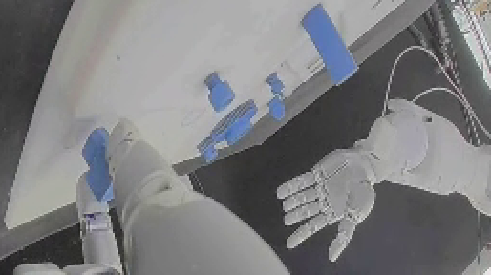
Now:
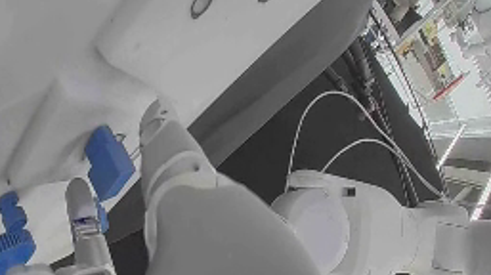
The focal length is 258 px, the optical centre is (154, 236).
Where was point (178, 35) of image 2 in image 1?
[363, 13]
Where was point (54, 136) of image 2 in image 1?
[313, 46]
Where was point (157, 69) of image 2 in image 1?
[350, 26]
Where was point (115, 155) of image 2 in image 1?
[335, 62]
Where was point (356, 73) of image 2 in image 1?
[434, 31]
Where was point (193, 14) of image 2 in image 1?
[371, 6]
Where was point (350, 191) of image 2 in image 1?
[428, 119]
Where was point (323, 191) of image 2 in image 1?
[411, 111]
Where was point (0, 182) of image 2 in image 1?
[280, 63]
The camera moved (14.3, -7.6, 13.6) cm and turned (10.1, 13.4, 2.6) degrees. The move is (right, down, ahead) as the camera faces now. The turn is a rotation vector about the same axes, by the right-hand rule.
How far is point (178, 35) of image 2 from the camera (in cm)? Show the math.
Match in image 1: (363, 13)
Lens distortion: too large to triangulate
Depth by eye ~ 10.7 cm
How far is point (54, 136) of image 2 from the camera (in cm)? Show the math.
Match in image 1: (313, 46)
Lens distortion: too large to triangulate
Depth by eye ~ 11.3 cm
